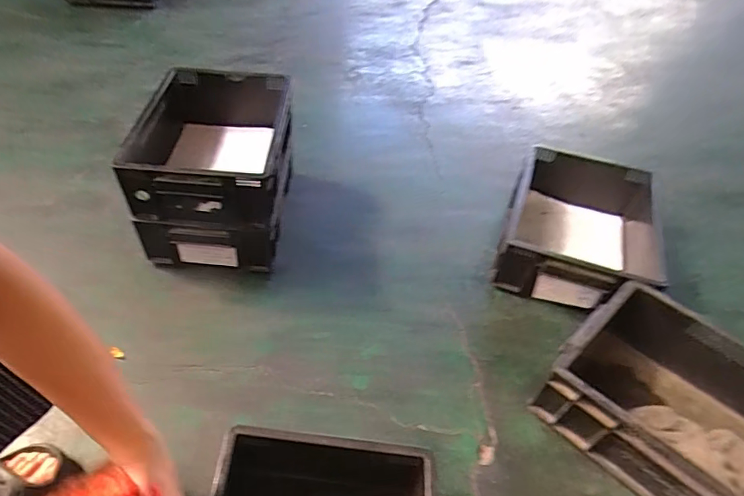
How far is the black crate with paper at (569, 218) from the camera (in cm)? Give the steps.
Edges: (494, 261), (666, 260)
True size ≈ 32.4 cm
Apparent size = √((666 - 494)² + (261 - 260)²) = 172 px
Focal length ≈ 460 px
Depth = focal length · true size / apparent size = 460 · 32.4 / 172 = 86.7 cm
